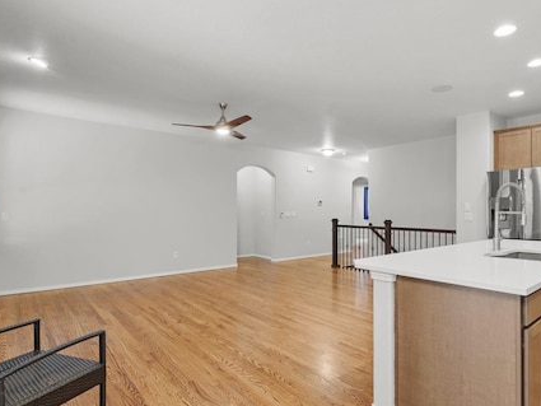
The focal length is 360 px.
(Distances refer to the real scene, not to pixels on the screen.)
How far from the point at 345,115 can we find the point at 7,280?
543cm

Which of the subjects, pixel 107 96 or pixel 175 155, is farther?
pixel 175 155

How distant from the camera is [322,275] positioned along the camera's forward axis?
21.8ft

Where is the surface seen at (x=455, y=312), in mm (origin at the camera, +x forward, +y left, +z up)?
(1745, -948, -561)

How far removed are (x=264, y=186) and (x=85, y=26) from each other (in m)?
6.50

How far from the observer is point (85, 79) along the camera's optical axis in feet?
13.8

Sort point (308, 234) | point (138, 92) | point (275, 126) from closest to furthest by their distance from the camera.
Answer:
point (138, 92) → point (275, 126) → point (308, 234)

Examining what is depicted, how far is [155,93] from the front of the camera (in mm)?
4598

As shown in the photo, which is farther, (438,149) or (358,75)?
(438,149)

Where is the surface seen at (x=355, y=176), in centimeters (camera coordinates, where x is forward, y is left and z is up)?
(1025, -250, 77)

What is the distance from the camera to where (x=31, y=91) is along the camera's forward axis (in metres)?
4.76

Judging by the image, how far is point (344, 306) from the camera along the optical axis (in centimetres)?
451

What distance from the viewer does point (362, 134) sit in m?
6.73

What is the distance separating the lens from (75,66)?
3.86 metres

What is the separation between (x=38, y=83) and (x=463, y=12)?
444 cm

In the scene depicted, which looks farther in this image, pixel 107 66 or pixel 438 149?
pixel 438 149

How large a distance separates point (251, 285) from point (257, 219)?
3629 millimetres

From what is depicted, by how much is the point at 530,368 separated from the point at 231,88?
3.80 meters

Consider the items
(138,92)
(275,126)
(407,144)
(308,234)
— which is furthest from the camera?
(308,234)

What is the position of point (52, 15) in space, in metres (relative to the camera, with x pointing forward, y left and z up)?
(2.85, 1.55, 1.35)

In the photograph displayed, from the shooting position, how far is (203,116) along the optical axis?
5.59m

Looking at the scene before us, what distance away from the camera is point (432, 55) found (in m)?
3.17

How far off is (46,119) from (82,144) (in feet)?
1.85
